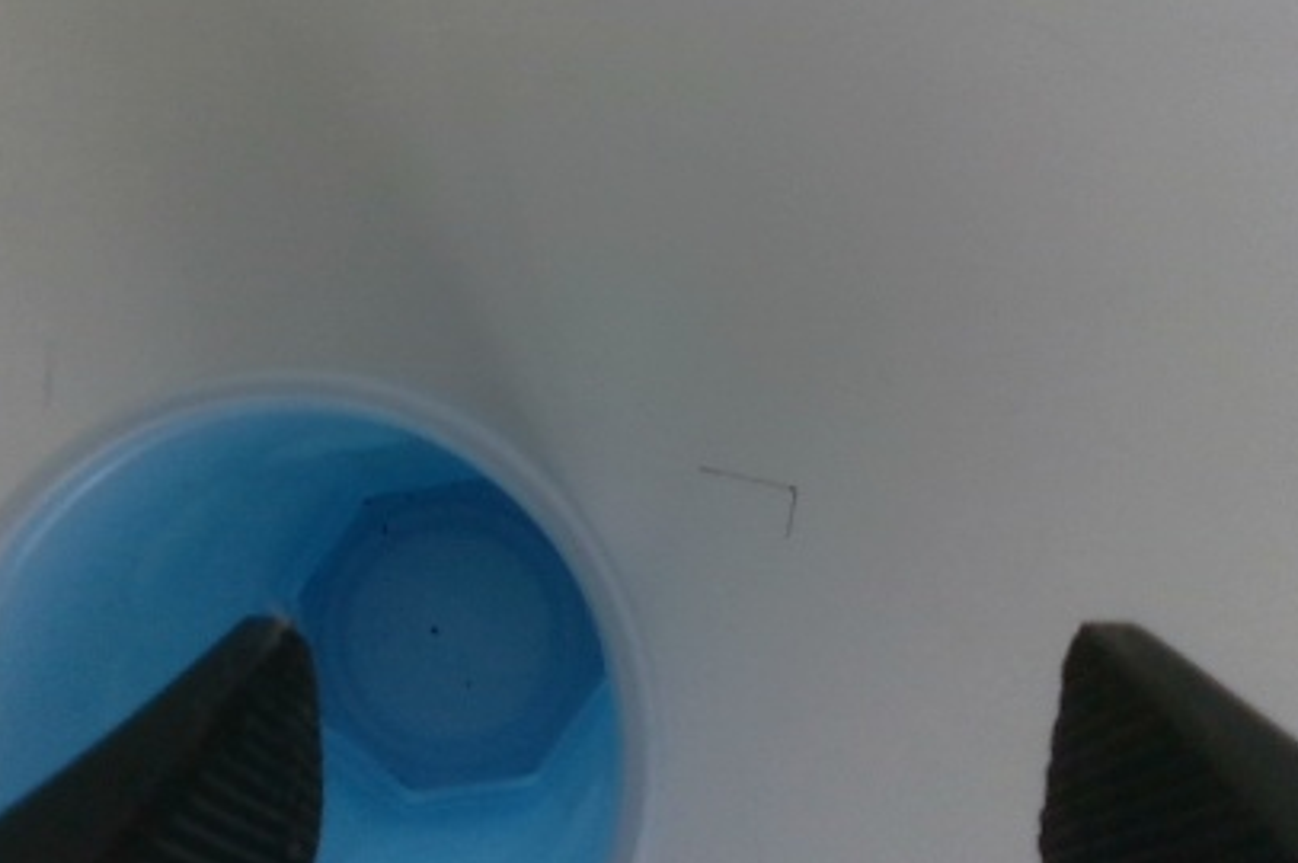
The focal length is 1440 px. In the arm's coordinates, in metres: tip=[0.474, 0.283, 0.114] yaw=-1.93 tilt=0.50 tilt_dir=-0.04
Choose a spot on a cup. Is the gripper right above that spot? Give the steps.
Cup: at (439, 628)
Spot straight below the gripper: (758, 628)
Error right in the image ~ -0.047 m
Error up in the image ~ 0.000 m
Image right, in the arm's axes = (cos(yaw), sin(yaw)) = (cos(-1.93), sin(-1.93)) = (-0.352, -0.936)
Image up, in the arm's axes = (-sin(yaw), cos(yaw)) = (0.936, -0.352)
Move = error right * image right + error up * image up = -0.047 * (-0.352, -0.936) + 0.000 * (0.936, -0.352) = (0.017, 0.044) m
Goal = tip + move = (0.474, 0.283) + (0.017, 0.044) = (0.491, 0.327) m
Distance to move = sqrt(0.017**2 + 0.044**2) = 0.047 m
Lined up (within 0.02 m)? 0.047 >= 0.02, so no
